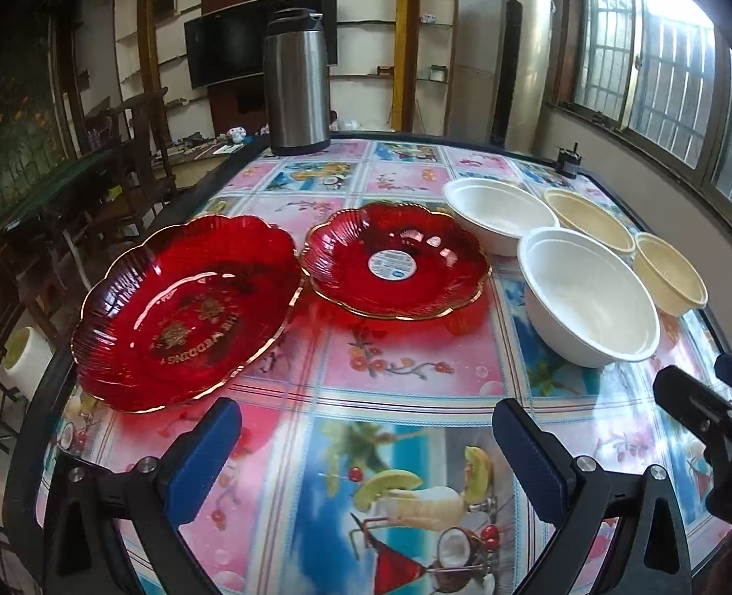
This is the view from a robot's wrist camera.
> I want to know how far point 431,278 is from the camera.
approx. 265 millimeters
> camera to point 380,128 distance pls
approx. 2108 millimeters
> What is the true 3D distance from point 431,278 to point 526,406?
approx. 137 millimeters
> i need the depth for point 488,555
approx. 109 millimeters
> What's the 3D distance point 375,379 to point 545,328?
approx. 124 millimeters
